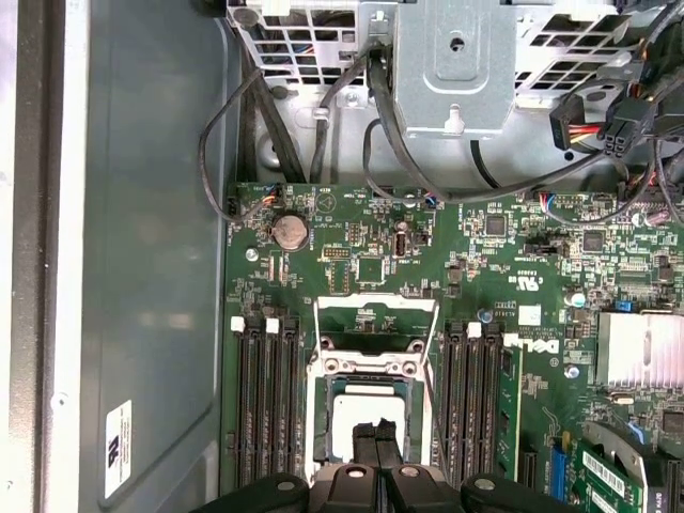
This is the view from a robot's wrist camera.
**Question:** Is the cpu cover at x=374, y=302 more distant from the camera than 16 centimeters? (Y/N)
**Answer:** Y.

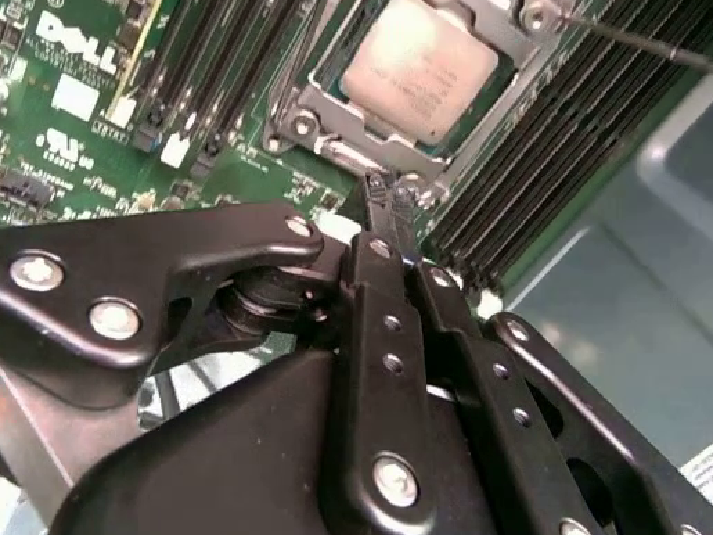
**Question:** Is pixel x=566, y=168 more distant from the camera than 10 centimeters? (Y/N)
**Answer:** Y.

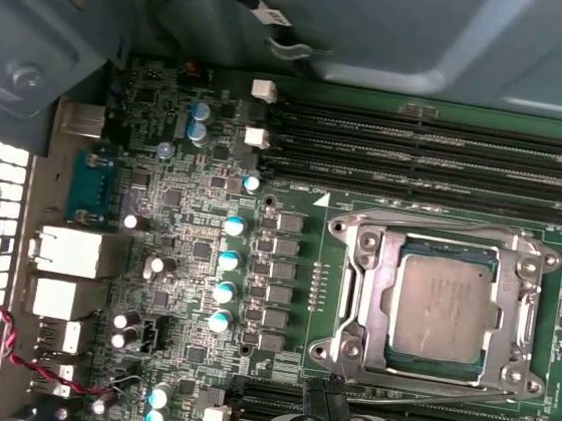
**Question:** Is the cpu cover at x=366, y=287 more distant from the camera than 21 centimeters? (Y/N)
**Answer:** N.

